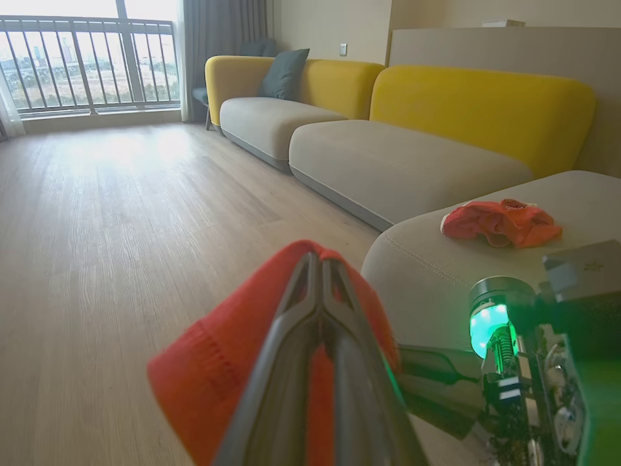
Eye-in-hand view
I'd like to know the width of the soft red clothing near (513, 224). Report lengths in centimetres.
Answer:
9.2 centimetres
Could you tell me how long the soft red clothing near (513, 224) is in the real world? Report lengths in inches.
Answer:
9.5 inches
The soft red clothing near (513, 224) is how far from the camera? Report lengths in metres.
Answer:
0.607 metres
